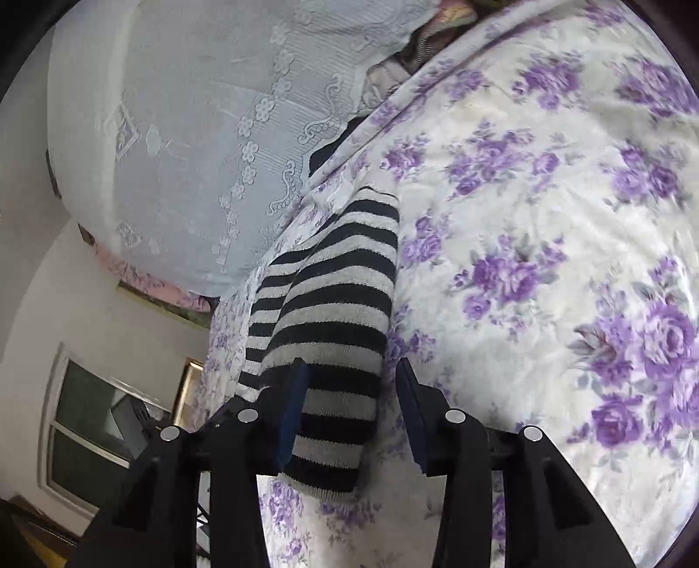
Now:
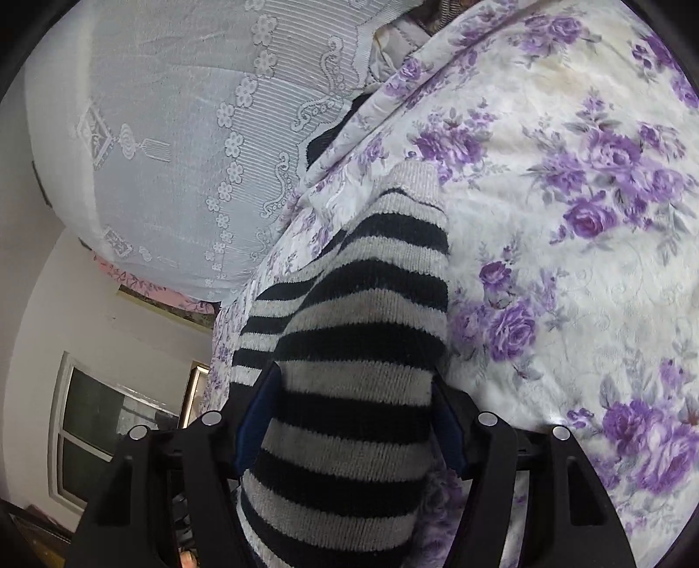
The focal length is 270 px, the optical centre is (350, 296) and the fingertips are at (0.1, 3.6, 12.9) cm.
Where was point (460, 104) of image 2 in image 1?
[412, 132]
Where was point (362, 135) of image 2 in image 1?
[354, 150]
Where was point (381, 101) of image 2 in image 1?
[367, 128]
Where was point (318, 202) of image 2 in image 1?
[320, 198]
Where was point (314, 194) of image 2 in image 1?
[316, 193]
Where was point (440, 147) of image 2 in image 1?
[399, 159]
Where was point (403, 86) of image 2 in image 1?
[382, 118]
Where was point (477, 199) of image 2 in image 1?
[416, 187]
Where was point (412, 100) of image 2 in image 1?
[387, 127]
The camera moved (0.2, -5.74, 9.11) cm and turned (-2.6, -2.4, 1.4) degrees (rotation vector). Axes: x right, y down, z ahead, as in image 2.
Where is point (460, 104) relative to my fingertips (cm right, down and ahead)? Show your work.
Match in image 1: (412, 132)
Lens distortion: too large to triangulate
Estimated depth ~ 11.3 cm
Right of the camera ~ 6.1 cm
Down from the camera ~ -10.7 cm
From the fingertips = (right, down, depth) - fingertips = (6.1, -10.7, 11.3) - (0.1, 3.6, 12.9) = (6.0, -14.3, -1.6) cm
Between the fingers? no
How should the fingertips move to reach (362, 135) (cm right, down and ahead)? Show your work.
Match in image 1: (354, 150)
Lens distortion: too large to triangulate
Estimated depth ~ 21.3 cm
Right of the camera ~ 1.0 cm
Down from the camera ~ -14.7 cm
From the fingertips = (right, down, depth) - fingertips = (1.0, -14.7, 21.3) - (0.1, 3.6, 12.9) = (0.9, -18.3, 8.4) cm
Between the fingers? no
